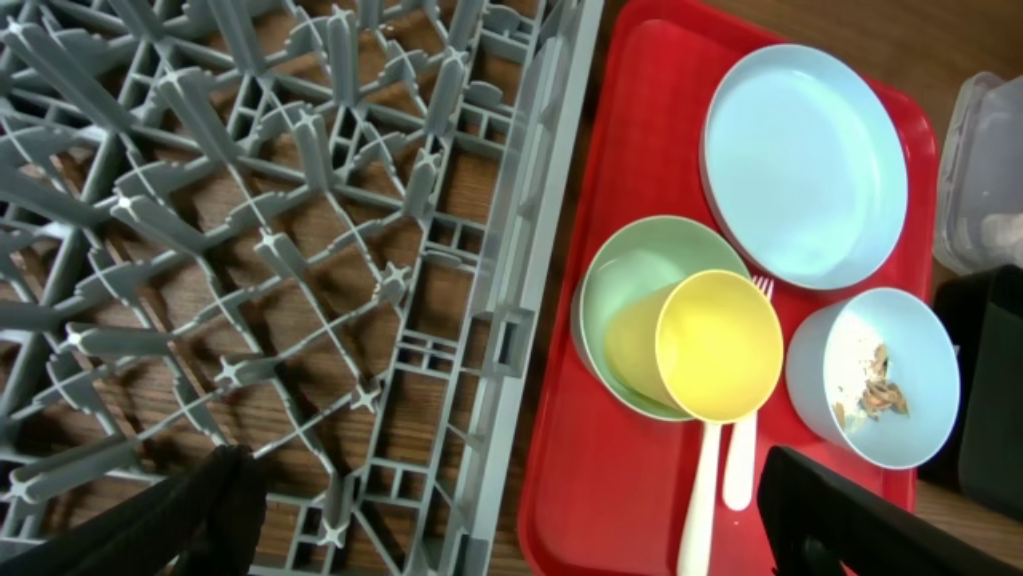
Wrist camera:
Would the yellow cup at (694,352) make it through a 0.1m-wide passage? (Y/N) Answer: Y.
